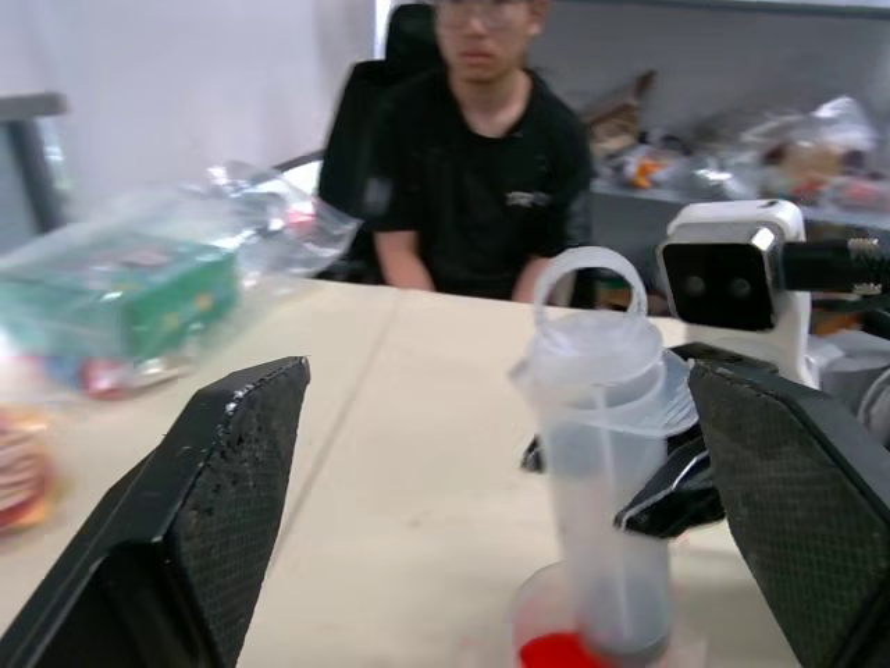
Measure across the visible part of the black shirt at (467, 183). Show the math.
True size ~ 37.8 cm
Endpoints: (369, 178), (588, 191)
Size in the image = sqrt((588 - 369)**2 + (191 - 178)**2) = 219 px
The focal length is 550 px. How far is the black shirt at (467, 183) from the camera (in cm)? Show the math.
Distance = focal length * true size / size in the image = 550 * 37.8 / 219 = 94.9 cm
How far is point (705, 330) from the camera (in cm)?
21.8
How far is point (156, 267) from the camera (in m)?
0.473
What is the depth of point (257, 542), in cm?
7.5
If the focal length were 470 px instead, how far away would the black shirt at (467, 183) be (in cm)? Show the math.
Distance = focal length * true size / size in the image = 470 * 37.8 / 219 = 81.1 cm
